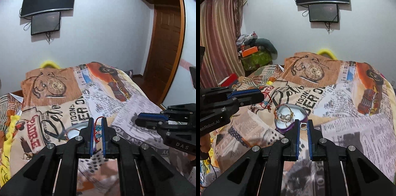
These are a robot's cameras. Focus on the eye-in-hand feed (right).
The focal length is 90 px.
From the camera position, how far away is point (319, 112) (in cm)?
30.6

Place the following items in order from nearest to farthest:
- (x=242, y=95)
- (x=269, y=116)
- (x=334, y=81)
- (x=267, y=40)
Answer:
(x=242, y=95)
(x=269, y=116)
(x=334, y=81)
(x=267, y=40)

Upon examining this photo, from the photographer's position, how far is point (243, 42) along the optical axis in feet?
4.316

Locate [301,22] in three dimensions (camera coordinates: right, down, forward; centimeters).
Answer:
(3.7, -112.9, 105.5)

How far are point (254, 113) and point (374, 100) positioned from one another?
54.1 centimetres

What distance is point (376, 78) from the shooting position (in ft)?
1.435

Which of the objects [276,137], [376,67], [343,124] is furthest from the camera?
[376,67]

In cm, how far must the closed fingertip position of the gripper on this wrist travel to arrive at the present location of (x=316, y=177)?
12.4

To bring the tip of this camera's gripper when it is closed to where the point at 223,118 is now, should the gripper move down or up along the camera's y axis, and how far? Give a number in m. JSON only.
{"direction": "up", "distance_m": 0.018}

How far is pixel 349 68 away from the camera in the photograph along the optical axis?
614mm

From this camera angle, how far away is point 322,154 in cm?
6.5

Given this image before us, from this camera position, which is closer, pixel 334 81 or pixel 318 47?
pixel 334 81

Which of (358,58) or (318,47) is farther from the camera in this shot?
(318,47)

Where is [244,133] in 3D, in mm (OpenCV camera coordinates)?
(-179, 116, 261)

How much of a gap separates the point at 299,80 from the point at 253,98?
0.445m

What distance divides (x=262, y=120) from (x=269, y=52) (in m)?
1.649

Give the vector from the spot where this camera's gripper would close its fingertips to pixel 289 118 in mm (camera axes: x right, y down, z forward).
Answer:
(-31, 22, 151)

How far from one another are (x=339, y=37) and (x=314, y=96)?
1.159 meters

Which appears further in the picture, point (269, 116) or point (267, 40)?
point (267, 40)

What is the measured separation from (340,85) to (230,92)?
414 millimetres

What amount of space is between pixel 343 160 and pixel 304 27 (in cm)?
152.1

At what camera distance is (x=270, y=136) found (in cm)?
25.9

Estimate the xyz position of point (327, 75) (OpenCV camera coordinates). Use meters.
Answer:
(0.193, -0.148, 0.579)

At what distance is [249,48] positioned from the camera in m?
1.245

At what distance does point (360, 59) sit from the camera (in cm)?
104.5

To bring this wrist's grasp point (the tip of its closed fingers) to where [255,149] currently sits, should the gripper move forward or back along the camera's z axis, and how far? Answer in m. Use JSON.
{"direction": "back", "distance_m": 0.065}

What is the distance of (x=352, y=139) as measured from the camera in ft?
0.646
